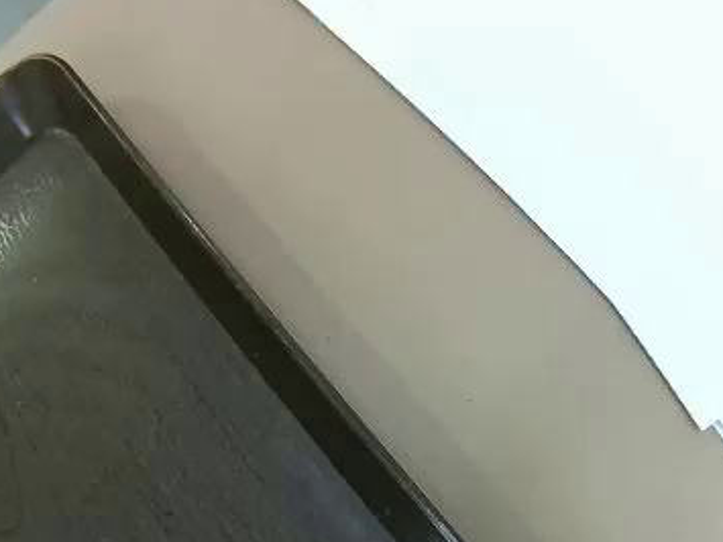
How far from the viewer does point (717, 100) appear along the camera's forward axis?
255mm

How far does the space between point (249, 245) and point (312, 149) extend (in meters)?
0.043

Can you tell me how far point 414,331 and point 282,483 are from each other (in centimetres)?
6.9

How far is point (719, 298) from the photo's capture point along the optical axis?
0.235 m

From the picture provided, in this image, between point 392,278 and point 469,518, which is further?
point 392,278

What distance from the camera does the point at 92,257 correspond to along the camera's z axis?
0.273 metres

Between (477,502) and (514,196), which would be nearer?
(477,502)

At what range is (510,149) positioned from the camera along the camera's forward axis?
10.25 inches

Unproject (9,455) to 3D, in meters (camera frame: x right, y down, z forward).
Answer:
(-0.138, 0.068, 0.257)

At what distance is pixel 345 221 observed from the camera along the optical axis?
10.34 inches

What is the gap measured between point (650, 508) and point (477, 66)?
0.171 metres

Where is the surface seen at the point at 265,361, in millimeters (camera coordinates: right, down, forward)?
(-33, 31, 248)

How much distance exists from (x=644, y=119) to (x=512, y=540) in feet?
0.521

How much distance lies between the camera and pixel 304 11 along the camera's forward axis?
11.43 inches

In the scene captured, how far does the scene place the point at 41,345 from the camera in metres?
0.267

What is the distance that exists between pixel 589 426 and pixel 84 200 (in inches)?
8.21

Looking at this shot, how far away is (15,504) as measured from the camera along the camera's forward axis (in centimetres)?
25.2

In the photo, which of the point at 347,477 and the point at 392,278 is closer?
the point at 347,477

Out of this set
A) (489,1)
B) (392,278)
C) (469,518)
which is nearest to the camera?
(469,518)

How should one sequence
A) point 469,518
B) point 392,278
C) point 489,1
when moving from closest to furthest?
1. point 469,518
2. point 392,278
3. point 489,1

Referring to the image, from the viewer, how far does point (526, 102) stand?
0.264 m

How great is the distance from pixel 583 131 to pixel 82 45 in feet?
0.705

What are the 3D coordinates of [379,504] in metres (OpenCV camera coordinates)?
(0.006, 0.075, 0.229)
